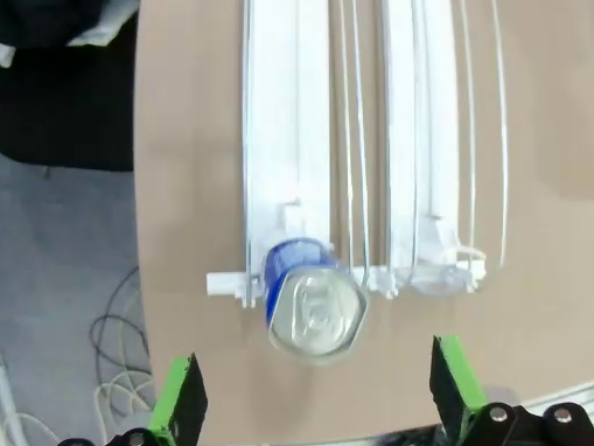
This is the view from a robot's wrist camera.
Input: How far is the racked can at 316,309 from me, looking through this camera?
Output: about 21.1 centimetres
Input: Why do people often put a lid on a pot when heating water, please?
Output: A lid keeps the heat in, so the water boils sooner.
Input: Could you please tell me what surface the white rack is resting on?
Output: A tan tabletop
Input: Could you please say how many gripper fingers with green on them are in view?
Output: There are two gripper fingers with green on them.
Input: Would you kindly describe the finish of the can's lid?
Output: Shiny, silvery metal
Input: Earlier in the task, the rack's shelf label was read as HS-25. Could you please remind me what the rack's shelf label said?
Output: HS-25
